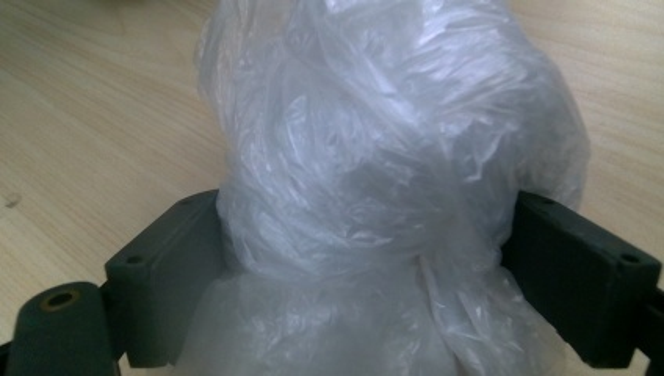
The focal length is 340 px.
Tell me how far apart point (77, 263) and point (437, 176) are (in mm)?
127

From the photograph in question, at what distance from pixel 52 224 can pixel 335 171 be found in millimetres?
120

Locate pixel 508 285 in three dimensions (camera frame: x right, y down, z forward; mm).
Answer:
(44, 25, 85)

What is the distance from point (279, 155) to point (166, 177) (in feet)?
0.26

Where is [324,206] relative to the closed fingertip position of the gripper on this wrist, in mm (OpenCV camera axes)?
(-10, -2, -37)

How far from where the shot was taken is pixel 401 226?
75mm

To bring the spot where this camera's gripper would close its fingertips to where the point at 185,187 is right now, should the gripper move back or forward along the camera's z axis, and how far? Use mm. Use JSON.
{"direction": "forward", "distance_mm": 23}

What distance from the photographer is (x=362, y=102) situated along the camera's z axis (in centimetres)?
7.7

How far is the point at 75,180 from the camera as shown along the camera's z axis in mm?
136

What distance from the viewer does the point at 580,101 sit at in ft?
0.50

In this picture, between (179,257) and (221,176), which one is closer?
(179,257)

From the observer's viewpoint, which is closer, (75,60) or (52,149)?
(52,149)

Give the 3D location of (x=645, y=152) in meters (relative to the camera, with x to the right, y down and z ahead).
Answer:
(0.131, -0.014, 0.140)

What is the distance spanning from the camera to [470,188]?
0.251ft

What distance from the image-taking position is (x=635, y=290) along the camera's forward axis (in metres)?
0.06

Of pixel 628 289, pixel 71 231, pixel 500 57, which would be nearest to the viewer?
pixel 628 289

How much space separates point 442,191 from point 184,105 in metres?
0.13

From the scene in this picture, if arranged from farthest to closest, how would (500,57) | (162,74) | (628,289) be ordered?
1. (162,74)
2. (500,57)
3. (628,289)

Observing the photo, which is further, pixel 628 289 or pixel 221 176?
pixel 221 176

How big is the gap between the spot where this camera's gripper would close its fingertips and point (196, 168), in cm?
7.1

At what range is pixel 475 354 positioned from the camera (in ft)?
0.24

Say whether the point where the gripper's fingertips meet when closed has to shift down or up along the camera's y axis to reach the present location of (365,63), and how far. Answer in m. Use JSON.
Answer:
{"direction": "up", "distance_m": 0.037}

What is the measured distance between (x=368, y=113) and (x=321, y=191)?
0.02 metres

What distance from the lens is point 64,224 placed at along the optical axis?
0.13 m

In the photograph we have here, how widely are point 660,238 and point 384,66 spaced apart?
0.12 metres

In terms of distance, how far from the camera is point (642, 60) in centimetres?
16.3

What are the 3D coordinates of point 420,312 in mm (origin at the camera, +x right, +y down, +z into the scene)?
(20, 28, 77)
